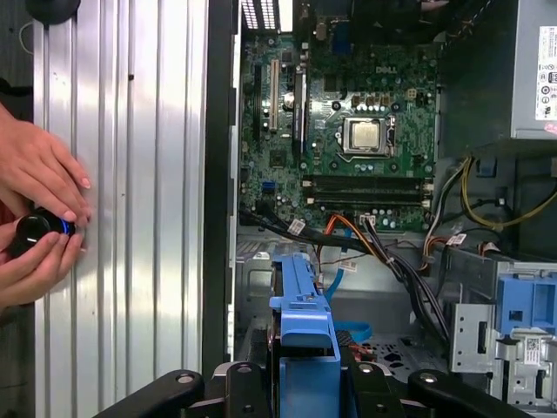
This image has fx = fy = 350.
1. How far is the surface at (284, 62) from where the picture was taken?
About 43.7 cm
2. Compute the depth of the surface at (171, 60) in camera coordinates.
About 46.5 cm
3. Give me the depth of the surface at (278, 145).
About 44.3 cm
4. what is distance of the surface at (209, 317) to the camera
About 29.5 cm
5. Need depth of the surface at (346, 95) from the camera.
About 43.7 cm
